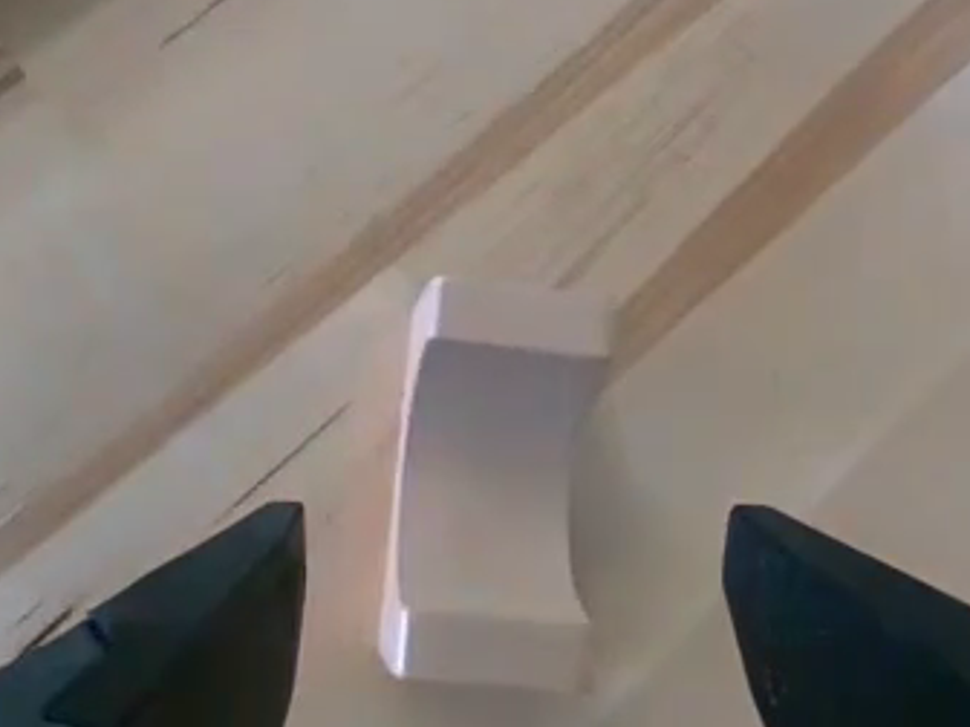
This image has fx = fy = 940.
[INFO] the tan arch-shaped block at [495, 512]_width: 0.031 meters
[INFO] the tan arch-shaped block at [495, 512] long side: 0.061 meters
